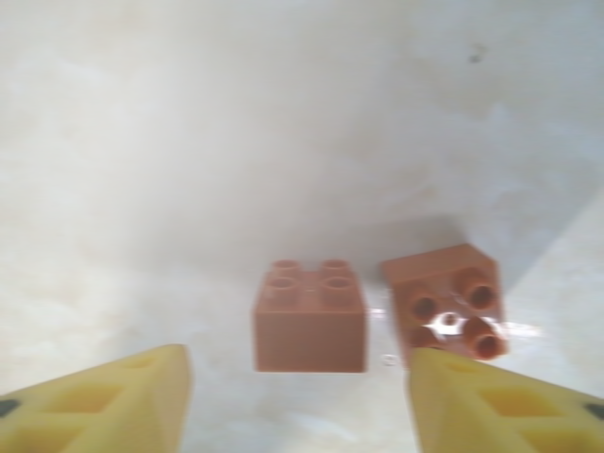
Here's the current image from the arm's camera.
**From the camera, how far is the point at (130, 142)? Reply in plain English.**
12.2 centimeters.

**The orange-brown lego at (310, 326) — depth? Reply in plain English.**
About 9.9 centimeters from the camera.

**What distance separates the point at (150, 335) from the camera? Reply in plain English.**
Roughly 13.9 centimeters.

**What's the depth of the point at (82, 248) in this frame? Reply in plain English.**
The depth is 13.2 centimeters.

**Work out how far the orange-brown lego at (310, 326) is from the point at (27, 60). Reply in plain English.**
Roughly 12.1 centimeters.

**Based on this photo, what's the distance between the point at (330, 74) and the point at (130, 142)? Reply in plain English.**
I'd say 6.8 centimeters.

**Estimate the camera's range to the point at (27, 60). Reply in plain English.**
That's 11.7 centimeters.

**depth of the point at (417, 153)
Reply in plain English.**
Maybe 11.8 centimeters.

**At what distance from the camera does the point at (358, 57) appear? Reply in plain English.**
Roughly 11.2 centimeters.

